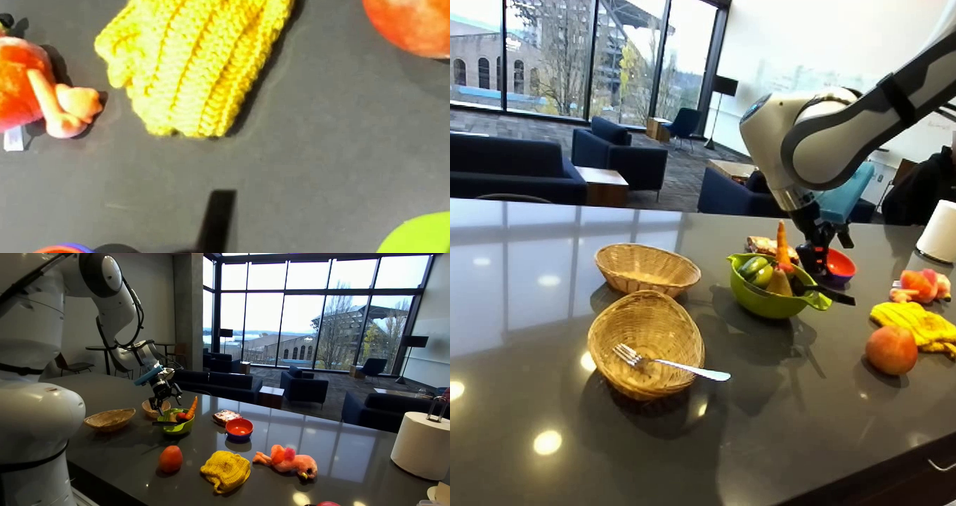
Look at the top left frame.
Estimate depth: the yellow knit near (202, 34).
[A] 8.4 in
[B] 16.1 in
B
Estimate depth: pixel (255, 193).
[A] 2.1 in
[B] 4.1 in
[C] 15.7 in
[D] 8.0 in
C
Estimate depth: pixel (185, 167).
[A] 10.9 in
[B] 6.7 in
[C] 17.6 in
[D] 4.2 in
C
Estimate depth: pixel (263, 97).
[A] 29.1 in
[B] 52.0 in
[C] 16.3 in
C
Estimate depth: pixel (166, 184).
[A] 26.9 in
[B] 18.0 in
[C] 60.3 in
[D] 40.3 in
B
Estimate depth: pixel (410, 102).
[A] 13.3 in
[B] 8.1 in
A
